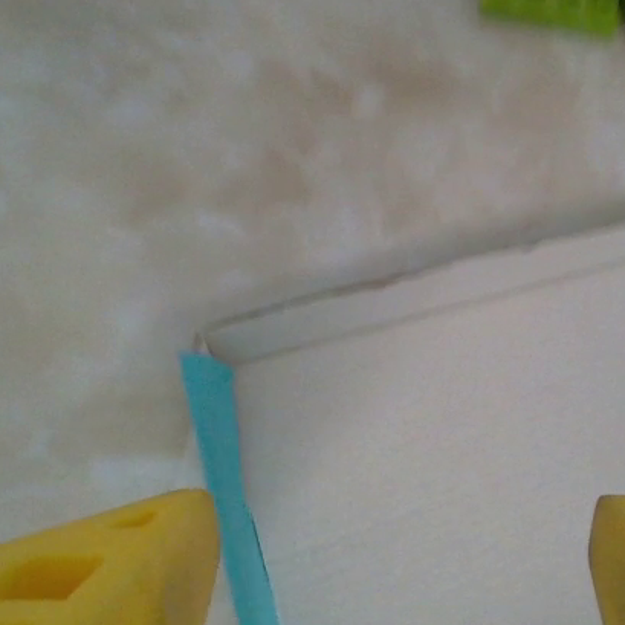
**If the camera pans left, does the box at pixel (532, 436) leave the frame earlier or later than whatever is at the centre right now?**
earlier

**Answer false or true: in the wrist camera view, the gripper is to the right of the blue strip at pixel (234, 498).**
true

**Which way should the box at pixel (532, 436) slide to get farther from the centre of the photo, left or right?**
right

